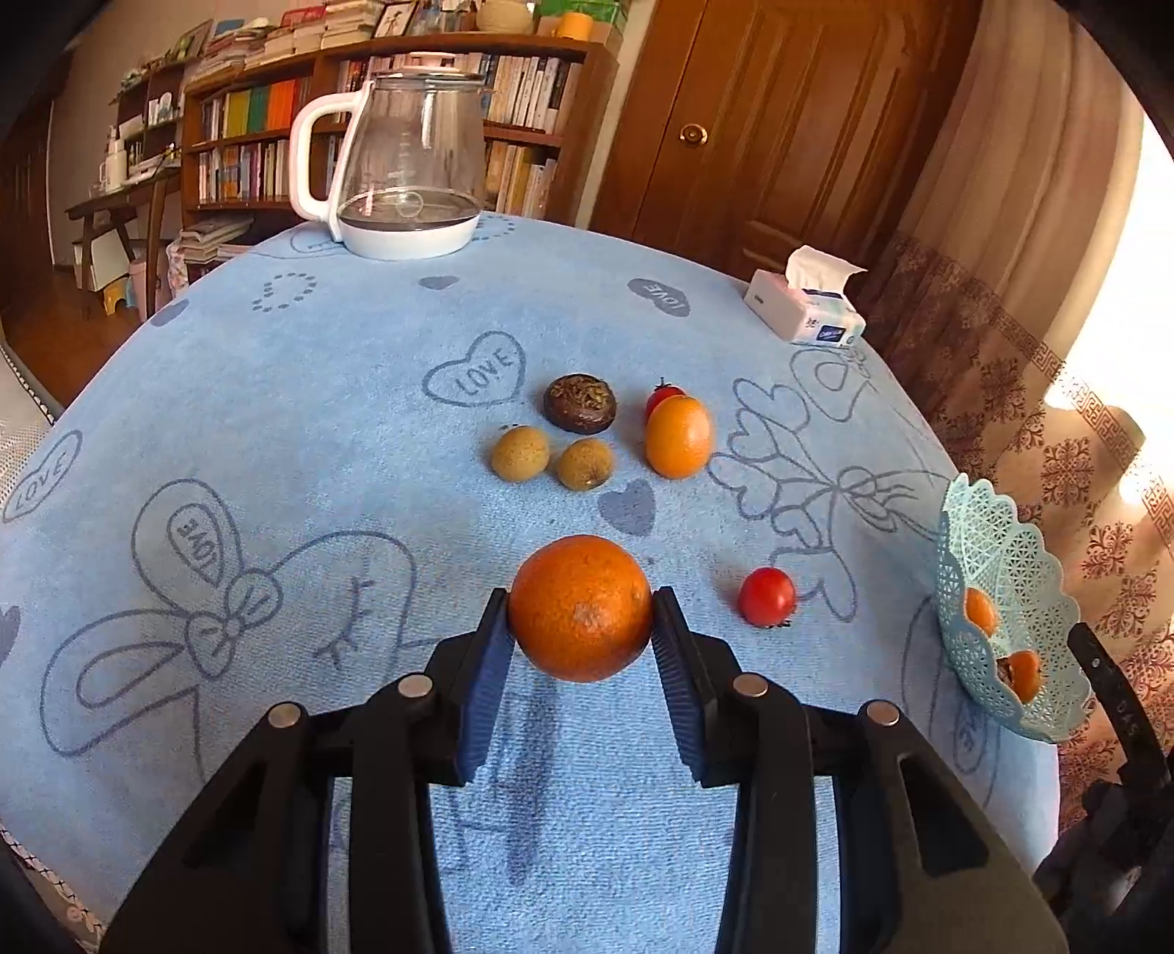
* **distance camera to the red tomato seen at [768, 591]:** 18.6cm.
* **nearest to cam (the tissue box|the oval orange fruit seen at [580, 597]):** The oval orange fruit.
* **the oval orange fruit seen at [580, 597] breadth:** 3.5cm.
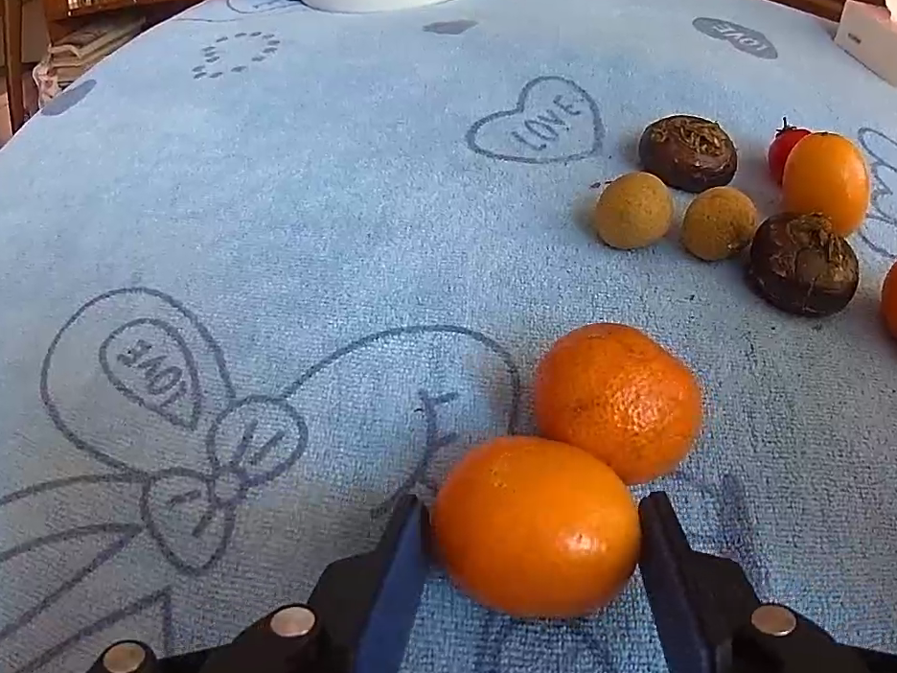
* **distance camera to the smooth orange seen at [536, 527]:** 10.2cm.
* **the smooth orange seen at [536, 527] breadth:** 3.9cm.
